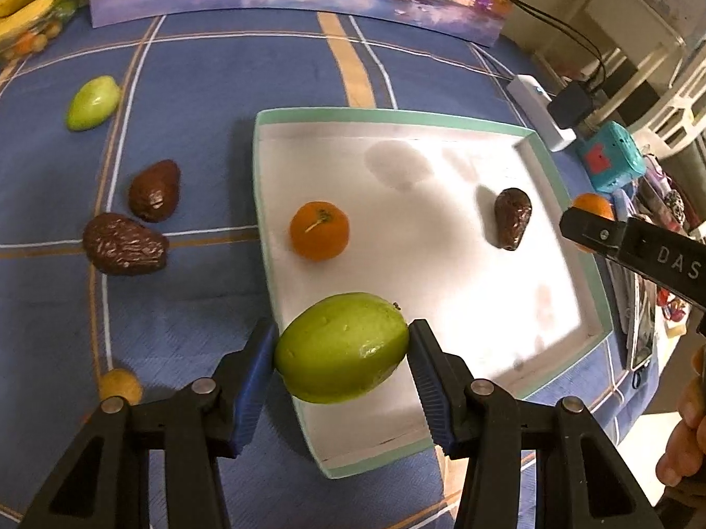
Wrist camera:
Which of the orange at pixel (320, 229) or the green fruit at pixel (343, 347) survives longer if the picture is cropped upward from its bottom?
the orange
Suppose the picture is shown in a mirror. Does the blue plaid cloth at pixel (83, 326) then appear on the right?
yes
